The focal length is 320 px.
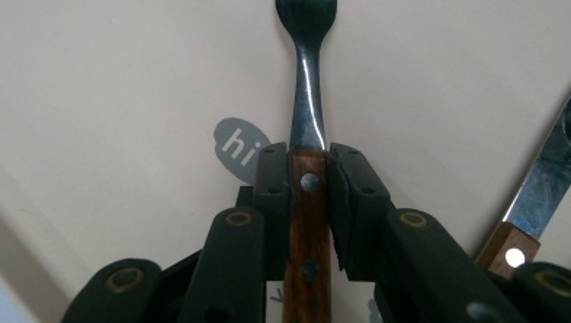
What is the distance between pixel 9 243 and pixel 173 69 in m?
0.083

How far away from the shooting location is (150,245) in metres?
0.110

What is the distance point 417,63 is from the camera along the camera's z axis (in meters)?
0.118

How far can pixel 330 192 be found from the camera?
0.090 meters

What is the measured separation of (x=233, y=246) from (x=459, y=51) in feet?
0.365

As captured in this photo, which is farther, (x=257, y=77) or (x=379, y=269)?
(x=257, y=77)

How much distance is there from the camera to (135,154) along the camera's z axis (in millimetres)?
114

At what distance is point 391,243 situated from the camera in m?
0.067

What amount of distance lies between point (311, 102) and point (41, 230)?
0.346 ft

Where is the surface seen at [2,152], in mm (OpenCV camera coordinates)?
(-105, -3, 115)

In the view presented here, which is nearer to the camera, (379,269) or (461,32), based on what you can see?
(379,269)

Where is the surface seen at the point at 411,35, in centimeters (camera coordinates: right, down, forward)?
(4.8, -4.8, 12.0)

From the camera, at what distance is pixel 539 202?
10.7 cm

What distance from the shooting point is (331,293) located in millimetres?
97

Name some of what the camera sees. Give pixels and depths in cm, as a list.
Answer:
- fork (307, 76): 11.3 cm

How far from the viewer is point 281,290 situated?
0.306ft

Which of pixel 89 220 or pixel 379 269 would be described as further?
pixel 89 220

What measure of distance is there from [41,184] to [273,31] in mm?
103
